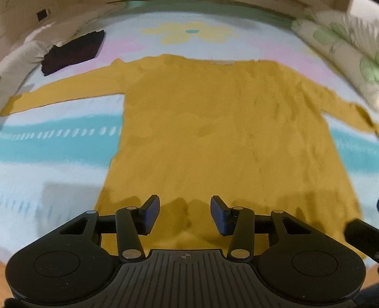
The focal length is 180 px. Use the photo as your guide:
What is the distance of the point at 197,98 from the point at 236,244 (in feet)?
0.766

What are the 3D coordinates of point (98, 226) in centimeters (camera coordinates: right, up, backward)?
(-4.9, -3.8, -8.6)

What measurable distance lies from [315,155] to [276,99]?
0.117 meters

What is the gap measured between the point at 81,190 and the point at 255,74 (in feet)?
1.150

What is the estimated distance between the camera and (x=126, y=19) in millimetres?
498

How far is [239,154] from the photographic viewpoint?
21.9 cm

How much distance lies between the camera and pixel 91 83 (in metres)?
0.290

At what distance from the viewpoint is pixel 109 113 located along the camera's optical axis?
0.256 meters

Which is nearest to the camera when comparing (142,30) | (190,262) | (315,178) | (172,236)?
(190,262)

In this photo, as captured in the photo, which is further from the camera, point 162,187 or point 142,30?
point 142,30

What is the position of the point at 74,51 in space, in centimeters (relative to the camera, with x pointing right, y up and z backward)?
(-29.4, 27.1, -35.8)

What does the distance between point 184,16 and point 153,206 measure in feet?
2.145

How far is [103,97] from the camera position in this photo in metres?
0.274

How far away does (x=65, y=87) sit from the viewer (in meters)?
0.286

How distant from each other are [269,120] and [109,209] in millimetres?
245

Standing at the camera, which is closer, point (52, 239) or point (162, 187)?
point (52, 239)

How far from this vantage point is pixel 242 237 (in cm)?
7.4

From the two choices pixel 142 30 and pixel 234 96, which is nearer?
pixel 234 96

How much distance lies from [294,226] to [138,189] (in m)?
0.154

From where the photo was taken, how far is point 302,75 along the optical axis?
353 millimetres

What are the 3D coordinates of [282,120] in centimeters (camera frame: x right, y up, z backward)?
(14.4, 5.5, -26.1)

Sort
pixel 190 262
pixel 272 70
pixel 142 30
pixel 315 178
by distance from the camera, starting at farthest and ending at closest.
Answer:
pixel 142 30 > pixel 272 70 > pixel 315 178 > pixel 190 262

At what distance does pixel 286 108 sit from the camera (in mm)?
278
